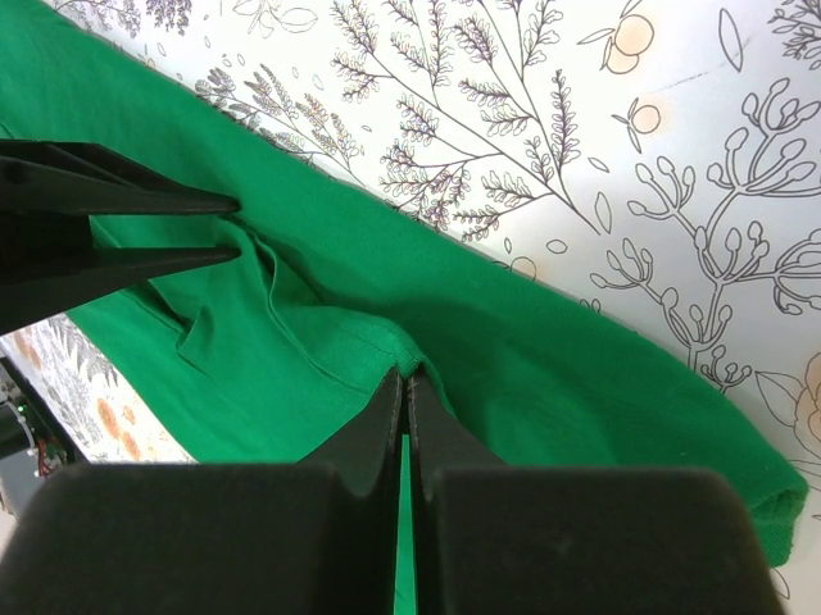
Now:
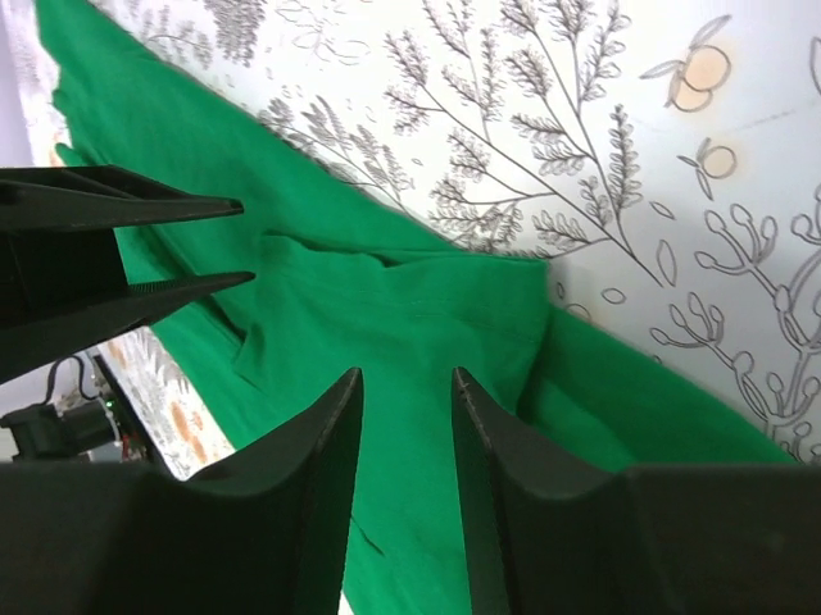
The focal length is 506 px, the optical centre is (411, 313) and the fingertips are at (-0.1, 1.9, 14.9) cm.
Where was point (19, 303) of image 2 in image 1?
out of view
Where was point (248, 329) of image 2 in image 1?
[196, 314]
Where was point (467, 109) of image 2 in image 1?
[416, 75]
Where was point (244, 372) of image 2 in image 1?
[190, 357]
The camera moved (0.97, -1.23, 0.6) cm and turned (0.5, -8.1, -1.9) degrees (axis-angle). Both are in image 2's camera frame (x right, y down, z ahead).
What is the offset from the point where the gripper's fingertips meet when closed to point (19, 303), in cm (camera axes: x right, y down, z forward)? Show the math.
In image 1: out of view, so can't triangulate
Depth ≈ 20.5 cm
Right of the camera ≈ -16.1 cm
Down from the camera ≈ -0.4 cm
From the fingertips = (right, down, depth) − fingertips = (-16.1, -0.4, 20.5) − (-0.1, 1.9, 14.9) = (-16.0, -2.3, 5.6) cm
Between the fingers? no
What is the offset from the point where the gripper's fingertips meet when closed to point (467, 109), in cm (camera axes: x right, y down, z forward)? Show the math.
In image 1: (416, 75)
Lens distortion: small
Corrected for the turn = (416, 75) rotated by (-0.5, 8.1, 1.9) degrees = (496, 79)
Disparity in y = 79 − 109 = -30 px
Pixels from centre = 79 − 313 = -234 px
Depth = (focal length × move down − pixels from centre × move ahead) ÷ disparity = (506 × (-1.23) − (-234) × 0.6) ÷ (-30) = (-622.38 − (-140.4)) ÷ (-30) = -481.98 ÷ (-30) = 16.1 cm
Right of the camera = (x − centre x) × depth ÷ focal length = (467 − 411) × 16.1 ÷ 506 = 1.8 cm
Down from the camera = (y − centre y) × depth ÷ focal length = (109 − 313) × 16.1 ÷ 506 = -6.5 cm
From the fingertips = (right, down, depth) − fingertips = (1.8, -6.5, 16.1) − (-0.1, 1.9, 14.9) = (1.9, -8.4, 1.2) cm
Between the fingers? no
